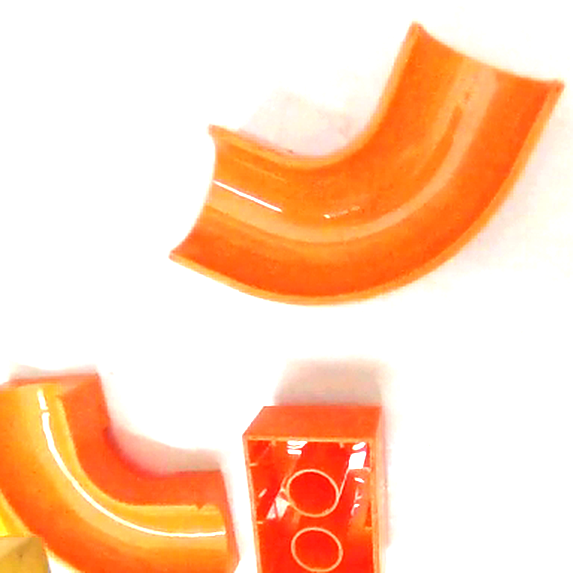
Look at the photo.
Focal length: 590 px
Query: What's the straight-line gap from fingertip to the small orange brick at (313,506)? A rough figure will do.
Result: around 49 mm
